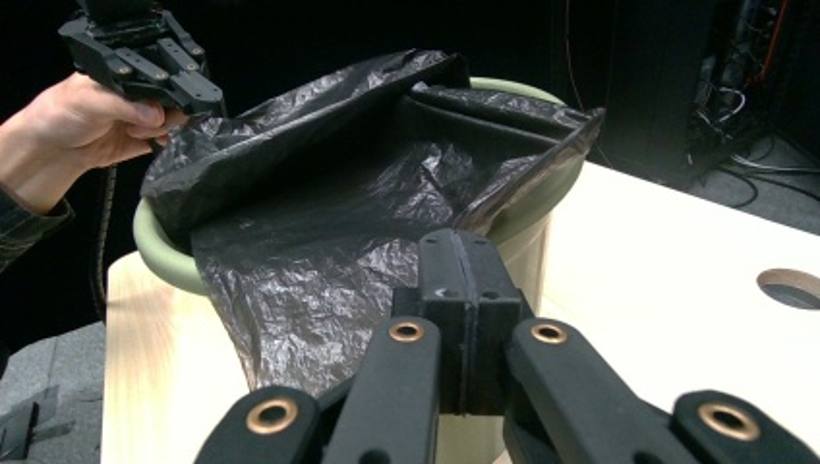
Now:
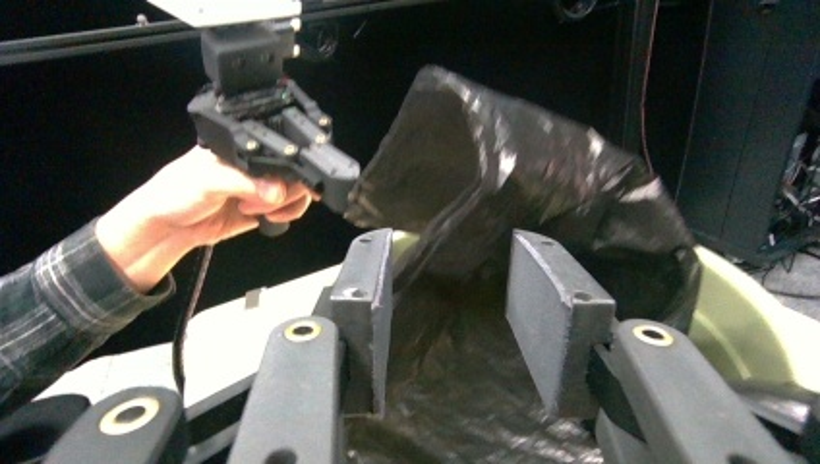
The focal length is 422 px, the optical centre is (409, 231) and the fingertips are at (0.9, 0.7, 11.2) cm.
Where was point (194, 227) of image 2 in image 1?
[83, 149]
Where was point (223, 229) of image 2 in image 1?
[114, 152]
